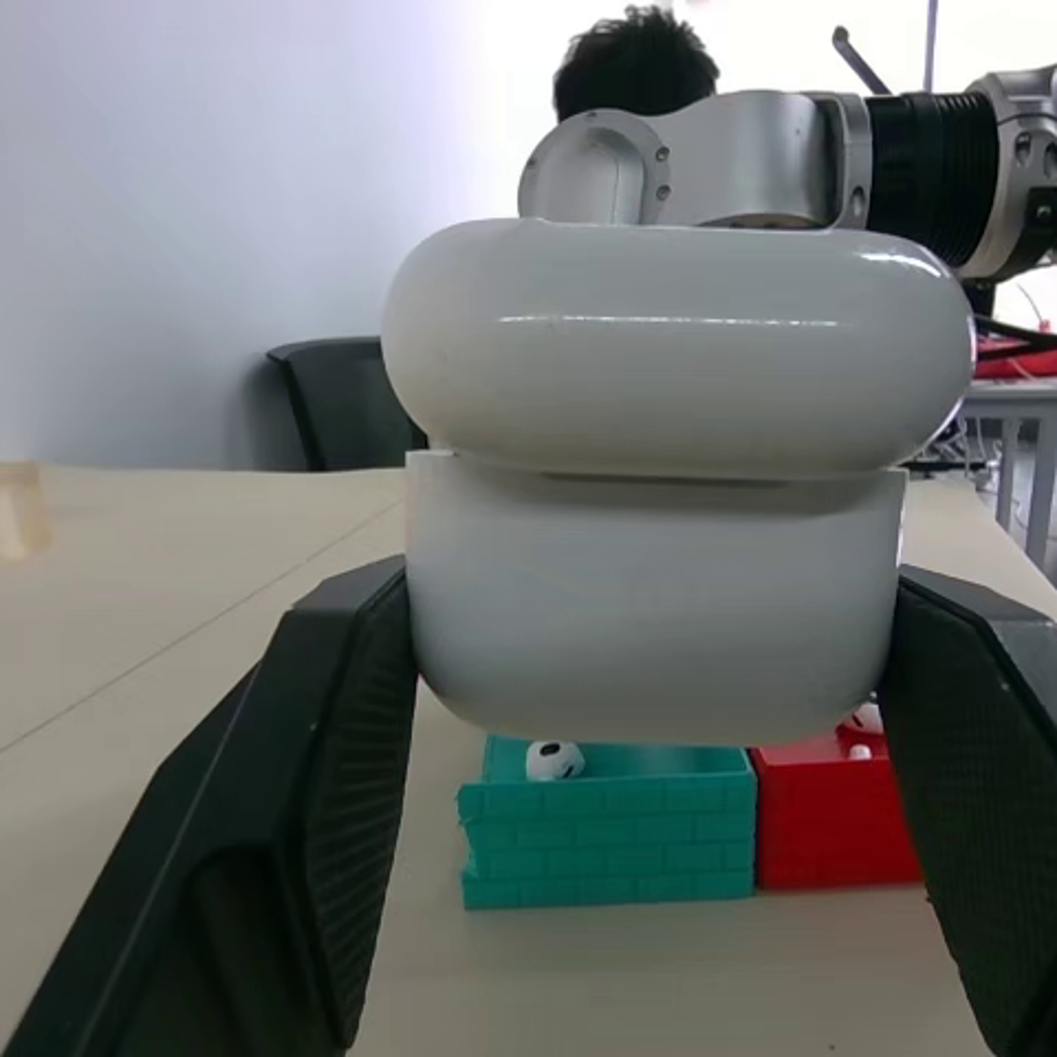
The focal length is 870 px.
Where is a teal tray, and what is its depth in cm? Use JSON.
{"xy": [611, 829], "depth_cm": 21.4}
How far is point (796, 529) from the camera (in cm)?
8.3
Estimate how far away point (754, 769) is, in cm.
22.1
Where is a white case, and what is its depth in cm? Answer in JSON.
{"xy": [661, 463], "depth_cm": 7.9}
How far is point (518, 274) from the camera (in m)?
0.076
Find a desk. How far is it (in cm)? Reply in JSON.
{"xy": [128, 659], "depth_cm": 39.3}
